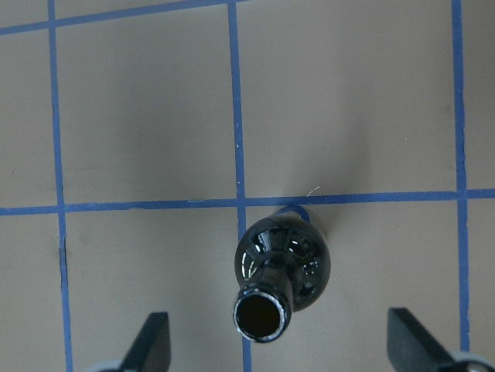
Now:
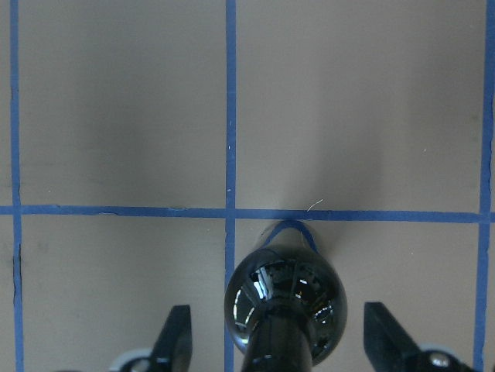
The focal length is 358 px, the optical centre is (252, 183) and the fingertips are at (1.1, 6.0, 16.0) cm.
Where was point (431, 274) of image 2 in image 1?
[417, 247]
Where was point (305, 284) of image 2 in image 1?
[296, 244]
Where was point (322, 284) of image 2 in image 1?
[310, 244]
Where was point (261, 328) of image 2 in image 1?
[257, 272]
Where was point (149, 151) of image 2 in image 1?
[170, 153]
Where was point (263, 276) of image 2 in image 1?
[262, 238]
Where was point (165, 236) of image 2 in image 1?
[187, 225]
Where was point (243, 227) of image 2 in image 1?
[252, 213]
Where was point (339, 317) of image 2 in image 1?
[323, 270]
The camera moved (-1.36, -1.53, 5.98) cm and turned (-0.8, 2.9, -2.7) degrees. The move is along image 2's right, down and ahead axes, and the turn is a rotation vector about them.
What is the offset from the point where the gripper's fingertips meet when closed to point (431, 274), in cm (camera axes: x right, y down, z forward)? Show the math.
Match in image 1: (417, 247)
Lens distortion: small
With the camera's turn undone = (417, 247) rotated by (0.8, -2.9, 2.7) degrees = (392, 248)
Shift in x = 392 - 431 = -39 px
Pixels from centre = 392 - 252 = 140 px
Depth = (focal length * move right - pixels from centre * move ahead) / shift = (358 * (-1.36) - 140 * 5.98) / (-39) = (-486.88 - 837.2) / (-39) = -1324.08 / (-39) = 34.0 cm
Right of the camera = (x - centre x) * depth / focal length = (431 - 252) * 34.0 / 358 = 17.0 cm
Down from the camera = (y - centre y) * depth / focal length = (274 - 183) * 34.0 / 358 = 8.6 cm
Offset = (right, down, depth) - fingertips = (17.0, 8.6, 34.0) - (1.1, 6.0, 16.0) = (15.9, 2.6, 18.0) cm
Would closing now pinch that exact spot? no
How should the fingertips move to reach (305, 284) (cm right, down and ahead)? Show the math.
Match in image 1: (296, 244)
Lens distortion: small
With the camera's turn undone = (296, 244) rotated by (0.8, -2.9, 2.7) degrees = (275, 240)
Shift in y = 240 - 284 = -44 px
Pixels from centre = 240 - 183 = 57 px
Depth = (focal length * move down - pixels from centre * move ahead) / shift = (358 * (-1.53) - 57 * 5.98) / (-44) = (-547.74 - 340.86) / (-44) = -888.6 / (-44) = 20.2 cm
Right of the camera = (x - centre x) * depth / focal length = (305 - 252) * 20.2 / 358 = 3.0 cm
Down from the camera = (y - centre y) * depth / focal length = (284 - 183) * 20.2 / 358 = 5.7 cm
Offset = (right, down, depth) - fingertips = (3.0, 5.7, 20.2) - (1.1, 6.0, 16.0) = (1.9, -0.3, 4.2) cm
Would closing now pinch that exact spot? no
